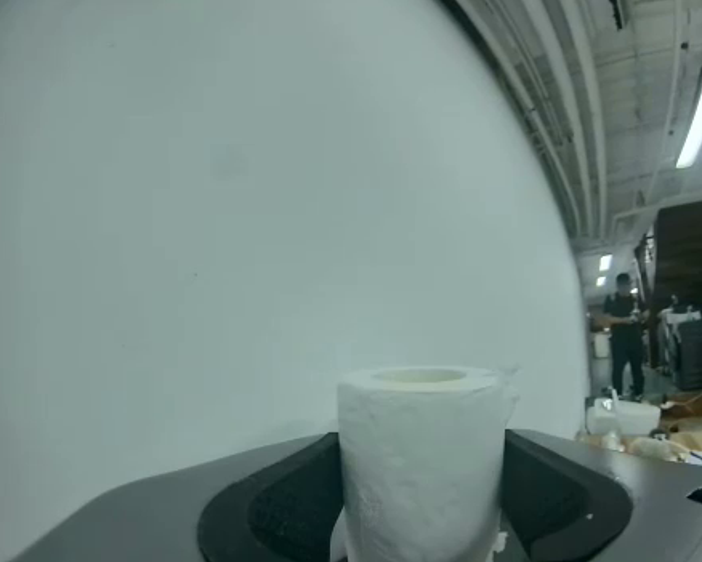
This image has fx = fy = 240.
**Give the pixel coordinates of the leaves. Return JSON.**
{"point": null}

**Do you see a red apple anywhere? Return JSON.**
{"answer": false}

